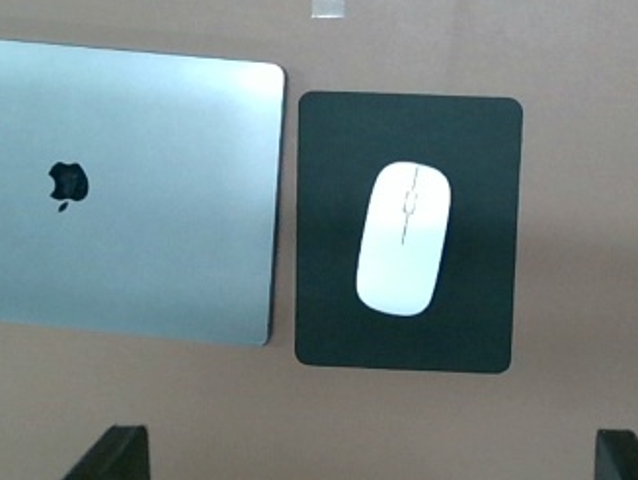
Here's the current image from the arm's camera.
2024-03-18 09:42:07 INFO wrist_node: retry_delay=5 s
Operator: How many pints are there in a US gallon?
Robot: There are 8 US pints in a US gallon.
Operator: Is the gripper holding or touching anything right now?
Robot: No, nothing.
Operator: I need to know if the mouse at column 406, row 239 is closer than 100 centimetres to the camera.
Robot: Yes.
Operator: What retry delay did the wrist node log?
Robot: The wrist node logged a retry delay of 5 s.
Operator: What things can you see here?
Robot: There is a closed laptop, a white mouse, a dark mouse pad, a small pale strip at the top, and two dark gripper tips at the bottom.
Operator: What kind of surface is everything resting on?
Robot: A plain brownish-tan surface.
